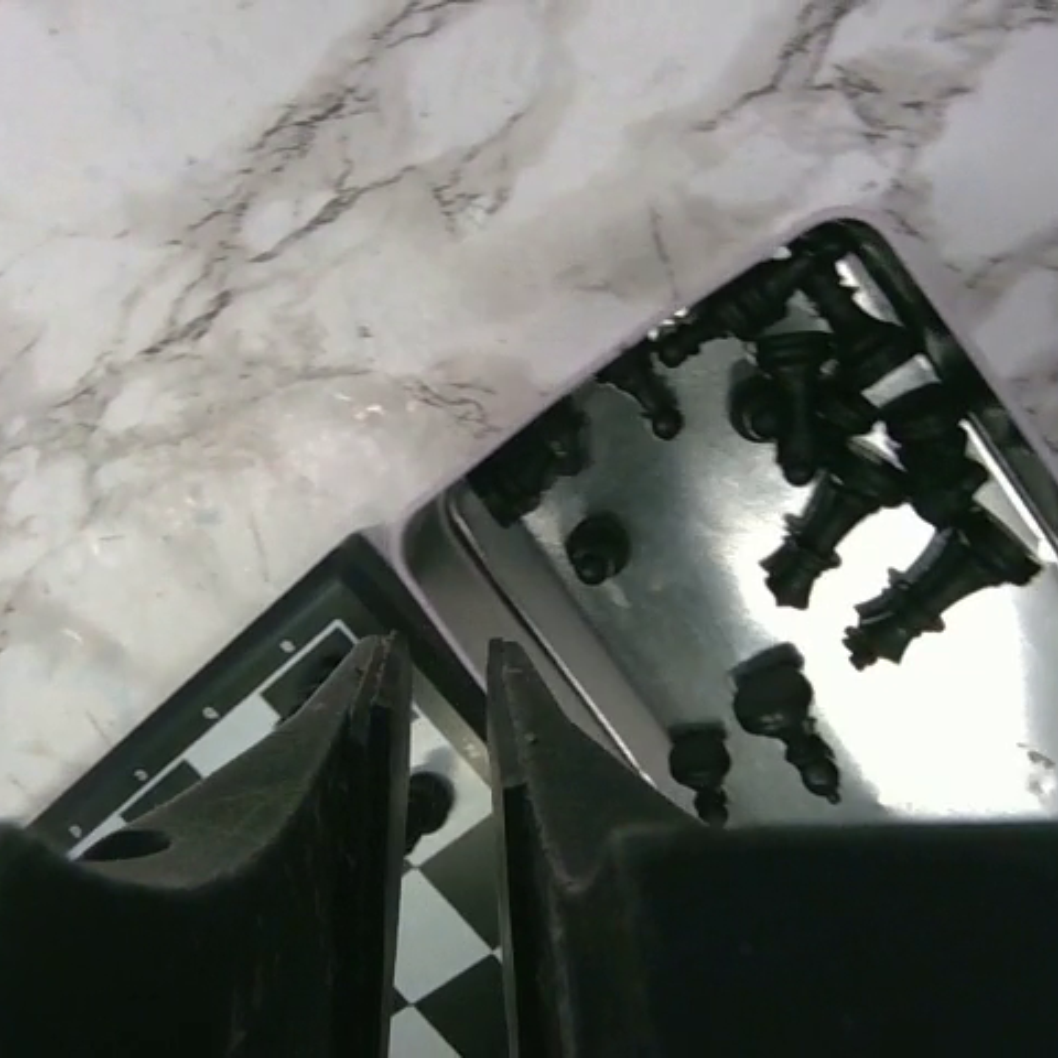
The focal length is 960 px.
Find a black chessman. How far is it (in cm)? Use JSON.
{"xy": [977, 560], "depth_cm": 20.7}
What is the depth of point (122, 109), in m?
0.241
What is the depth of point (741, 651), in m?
0.240
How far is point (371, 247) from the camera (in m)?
0.236
